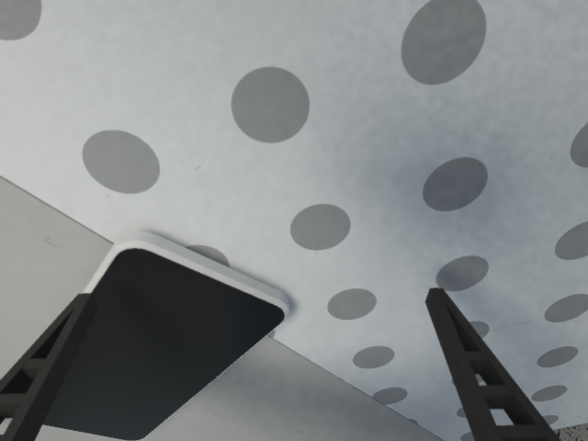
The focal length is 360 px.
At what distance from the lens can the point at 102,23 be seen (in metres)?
0.088

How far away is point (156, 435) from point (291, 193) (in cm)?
20.4

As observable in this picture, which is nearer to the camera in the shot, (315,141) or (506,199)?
(315,141)

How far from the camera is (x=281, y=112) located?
10.6 centimetres

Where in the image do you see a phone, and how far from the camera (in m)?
(159, 335), 0.154 m

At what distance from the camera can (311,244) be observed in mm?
140

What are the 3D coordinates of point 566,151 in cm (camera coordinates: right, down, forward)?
(9.1, -2.3, 12.1)

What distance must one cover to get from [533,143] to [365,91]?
0.061 metres

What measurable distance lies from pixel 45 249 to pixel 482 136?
0.154 meters

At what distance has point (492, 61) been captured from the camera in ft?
0.331

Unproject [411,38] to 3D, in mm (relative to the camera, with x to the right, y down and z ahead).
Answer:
(31, -48, 96)

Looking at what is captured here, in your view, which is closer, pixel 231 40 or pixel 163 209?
pixel 231 40

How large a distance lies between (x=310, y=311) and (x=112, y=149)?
0.105 m

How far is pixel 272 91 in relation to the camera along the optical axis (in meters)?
0.102

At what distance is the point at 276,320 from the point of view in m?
0.153

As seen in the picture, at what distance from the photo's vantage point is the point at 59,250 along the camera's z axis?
131 millimetres

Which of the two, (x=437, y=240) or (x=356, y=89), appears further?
(x=437, y=240)

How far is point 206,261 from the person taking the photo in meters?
0.135
